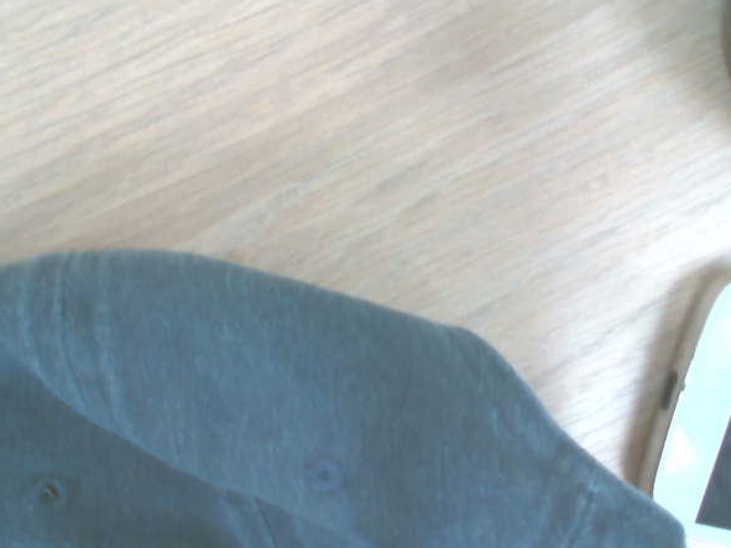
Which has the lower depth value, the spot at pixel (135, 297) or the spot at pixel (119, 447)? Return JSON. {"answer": "spot at pixel (135, 297)"}
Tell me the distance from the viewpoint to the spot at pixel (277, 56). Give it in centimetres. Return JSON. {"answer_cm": 16}
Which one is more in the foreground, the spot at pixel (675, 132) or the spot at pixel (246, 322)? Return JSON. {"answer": "spot at pixel (246, 322)"}
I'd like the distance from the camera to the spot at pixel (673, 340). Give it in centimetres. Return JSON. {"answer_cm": 18}
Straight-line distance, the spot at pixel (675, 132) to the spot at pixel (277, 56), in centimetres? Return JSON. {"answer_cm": 9}
